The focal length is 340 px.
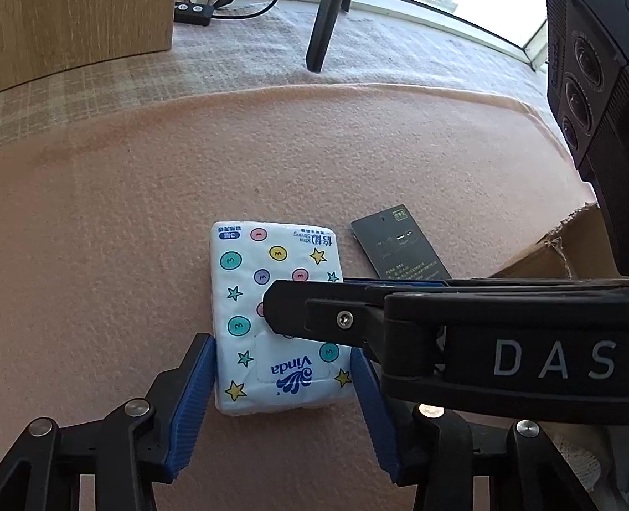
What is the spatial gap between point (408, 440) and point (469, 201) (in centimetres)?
22.0

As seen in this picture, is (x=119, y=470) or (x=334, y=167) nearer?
(x=119, y=470)

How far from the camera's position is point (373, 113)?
0.827ft

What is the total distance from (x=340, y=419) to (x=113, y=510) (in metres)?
0.12

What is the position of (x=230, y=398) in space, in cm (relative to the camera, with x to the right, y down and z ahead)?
(-2.8, 4.9, 10.7)

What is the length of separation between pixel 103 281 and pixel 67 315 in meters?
0.02

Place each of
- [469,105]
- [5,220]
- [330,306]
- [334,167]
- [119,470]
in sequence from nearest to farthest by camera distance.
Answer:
1. [119,470]
2. [330,306]
3. [5,220]
4. [334,167]
5. [469,105]

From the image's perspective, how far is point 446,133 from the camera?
11.16 inches

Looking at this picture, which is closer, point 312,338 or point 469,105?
point 312,338

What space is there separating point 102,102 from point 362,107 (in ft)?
0.63

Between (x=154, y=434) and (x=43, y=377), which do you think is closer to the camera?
(x=154, y=434)

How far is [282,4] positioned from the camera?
0.31m

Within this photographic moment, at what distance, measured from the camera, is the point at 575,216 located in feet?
0.61

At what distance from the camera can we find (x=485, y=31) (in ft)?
1.91

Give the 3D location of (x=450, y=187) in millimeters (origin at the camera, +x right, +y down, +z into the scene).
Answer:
(105, -51, 245)

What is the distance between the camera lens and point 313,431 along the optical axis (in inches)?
5.32

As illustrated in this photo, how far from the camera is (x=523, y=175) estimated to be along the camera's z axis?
317 millimetres

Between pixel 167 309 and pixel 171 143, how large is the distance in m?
0.10

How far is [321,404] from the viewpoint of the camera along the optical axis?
0.12 m

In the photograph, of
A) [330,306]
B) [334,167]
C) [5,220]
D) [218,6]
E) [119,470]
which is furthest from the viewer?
[218,6]

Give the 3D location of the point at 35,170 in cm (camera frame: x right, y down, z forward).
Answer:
(-15.1, -4.7, 13.6)

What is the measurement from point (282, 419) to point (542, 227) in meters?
0.30

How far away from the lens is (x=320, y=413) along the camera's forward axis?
0.459 feet
